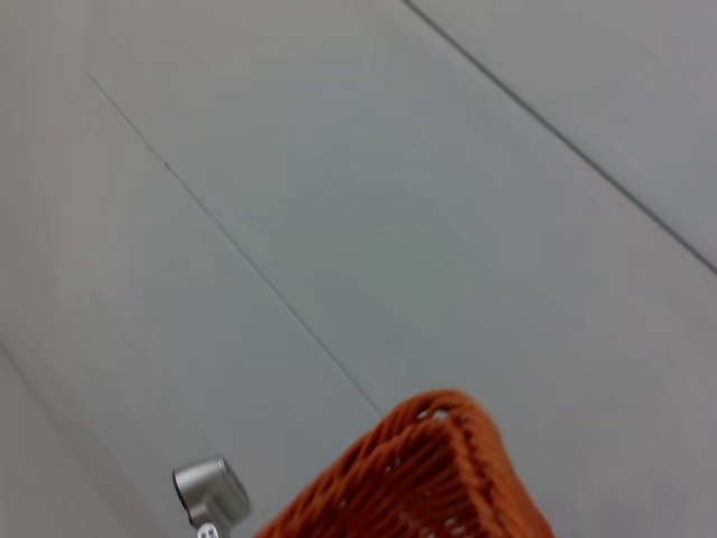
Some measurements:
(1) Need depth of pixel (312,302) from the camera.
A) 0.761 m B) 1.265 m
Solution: A)
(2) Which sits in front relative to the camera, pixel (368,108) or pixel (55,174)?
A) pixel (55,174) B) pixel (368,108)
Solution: B)
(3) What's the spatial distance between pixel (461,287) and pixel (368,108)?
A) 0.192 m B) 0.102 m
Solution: A)
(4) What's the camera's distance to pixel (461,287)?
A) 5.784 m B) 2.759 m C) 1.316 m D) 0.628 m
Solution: D)
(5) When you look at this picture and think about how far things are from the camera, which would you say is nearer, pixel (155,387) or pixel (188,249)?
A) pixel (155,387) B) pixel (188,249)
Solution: B)
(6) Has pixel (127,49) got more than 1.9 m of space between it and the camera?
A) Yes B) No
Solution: B)
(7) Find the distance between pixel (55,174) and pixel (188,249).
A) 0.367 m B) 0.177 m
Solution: A)
